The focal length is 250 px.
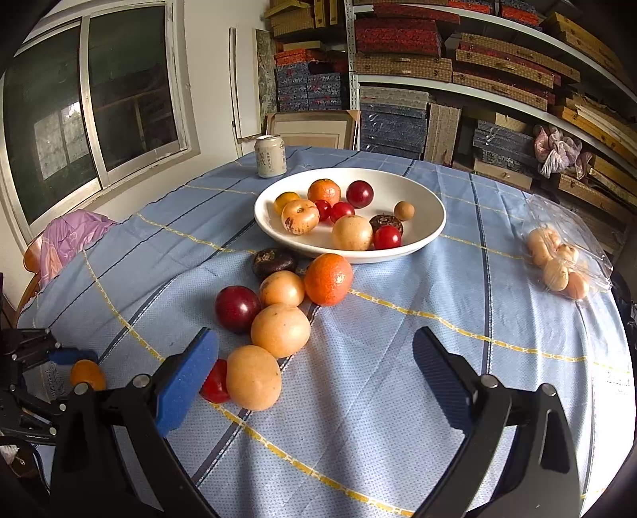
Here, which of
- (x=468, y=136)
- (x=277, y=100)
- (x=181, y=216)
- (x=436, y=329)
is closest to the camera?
(x=436, y=329)

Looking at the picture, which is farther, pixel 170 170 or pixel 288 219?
pixel 170 170

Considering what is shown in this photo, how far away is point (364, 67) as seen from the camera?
102.2 cm

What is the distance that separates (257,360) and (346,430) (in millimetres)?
76

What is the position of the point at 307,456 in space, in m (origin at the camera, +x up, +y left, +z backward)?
(-0.125, 0.004, -0.121)

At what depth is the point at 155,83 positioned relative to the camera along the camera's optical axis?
2.908 ft

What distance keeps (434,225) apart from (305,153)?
51.5 cm

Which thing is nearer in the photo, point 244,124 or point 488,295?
point 488,295

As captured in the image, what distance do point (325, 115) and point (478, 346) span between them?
1.465 metres

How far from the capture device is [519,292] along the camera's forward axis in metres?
0.212

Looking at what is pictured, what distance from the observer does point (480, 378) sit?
0.210ft

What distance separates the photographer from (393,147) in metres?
1.260

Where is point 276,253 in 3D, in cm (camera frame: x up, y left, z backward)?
(1.0, 4.1, -25.7)

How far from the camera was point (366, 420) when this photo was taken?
138 mm

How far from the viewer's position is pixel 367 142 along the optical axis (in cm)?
132.3

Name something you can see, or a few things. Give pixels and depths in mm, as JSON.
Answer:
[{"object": "dark red plum", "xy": [237, 308], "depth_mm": 189}, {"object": "white bowl", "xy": [430, 235], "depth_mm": 239}, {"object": "drink can", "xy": [271, 155], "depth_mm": 475}, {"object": "small red fruit", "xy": [215, 385], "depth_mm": 139}]

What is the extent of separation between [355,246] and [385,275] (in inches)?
1.76

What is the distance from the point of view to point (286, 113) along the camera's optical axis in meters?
1.418
